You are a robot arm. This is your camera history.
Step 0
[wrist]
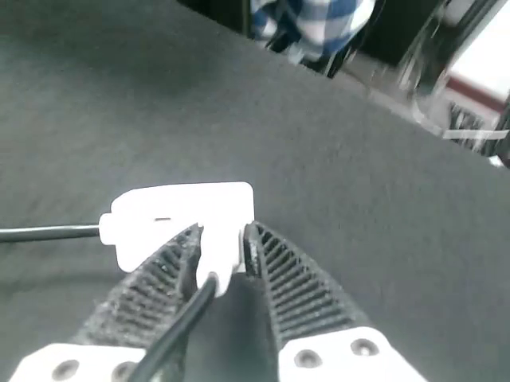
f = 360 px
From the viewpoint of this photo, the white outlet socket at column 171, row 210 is 14.3 cm away.
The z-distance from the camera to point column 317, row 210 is 20.5 cm.
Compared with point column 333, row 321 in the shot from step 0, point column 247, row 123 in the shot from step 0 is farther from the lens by 14.5 cm.
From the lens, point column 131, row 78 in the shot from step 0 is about 23.3 cm away.
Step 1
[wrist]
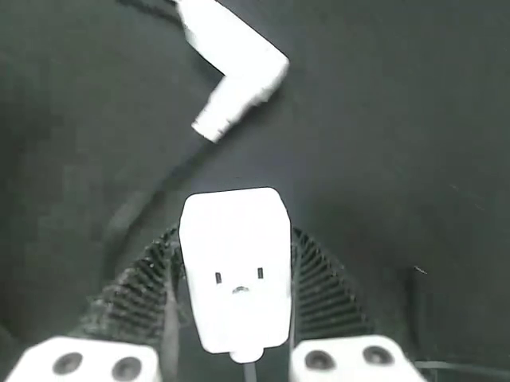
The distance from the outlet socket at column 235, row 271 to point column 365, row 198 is 14.2 cm.
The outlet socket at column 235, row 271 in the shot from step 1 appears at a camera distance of 11.2 cm.
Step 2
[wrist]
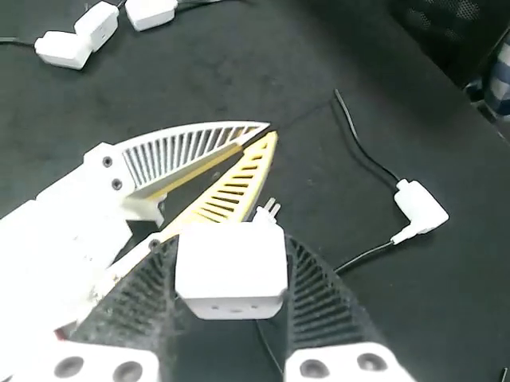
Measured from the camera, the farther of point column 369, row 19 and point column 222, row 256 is point column 369, row 19.
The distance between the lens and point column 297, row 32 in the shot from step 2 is 44.9 cm.
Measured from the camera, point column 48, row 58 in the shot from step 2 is 39.0 cm away.
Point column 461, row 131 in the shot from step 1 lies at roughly 24.0 cm from the camera.
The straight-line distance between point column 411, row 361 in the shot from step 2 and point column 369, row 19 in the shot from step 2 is 40.2 cm.
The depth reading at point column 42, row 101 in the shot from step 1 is 20.3 cm.
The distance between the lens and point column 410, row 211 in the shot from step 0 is 21.8 cm.
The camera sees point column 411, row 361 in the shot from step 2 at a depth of 33.8 cm.
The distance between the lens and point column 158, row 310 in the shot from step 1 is 8.9 cm.
